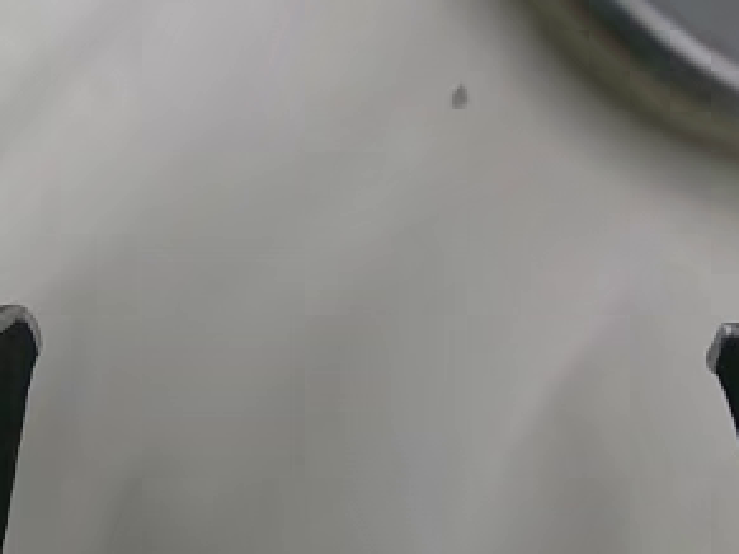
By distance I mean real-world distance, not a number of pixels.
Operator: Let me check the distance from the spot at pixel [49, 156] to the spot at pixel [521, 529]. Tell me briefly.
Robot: Close to 7.8 centimetres.
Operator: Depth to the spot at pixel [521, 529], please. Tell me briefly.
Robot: Maybe 12.3 centimetres.
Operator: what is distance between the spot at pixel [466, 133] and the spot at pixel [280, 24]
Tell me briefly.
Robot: Straight line: 3.0 centimetres.
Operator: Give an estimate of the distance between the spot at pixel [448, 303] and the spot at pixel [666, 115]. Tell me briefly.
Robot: roughly 4.0 centimetres
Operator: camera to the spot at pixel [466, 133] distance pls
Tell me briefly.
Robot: Its depth is about 13.8 centimetres.
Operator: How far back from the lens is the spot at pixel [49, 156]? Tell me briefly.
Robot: It's 13.0 centimetres away.
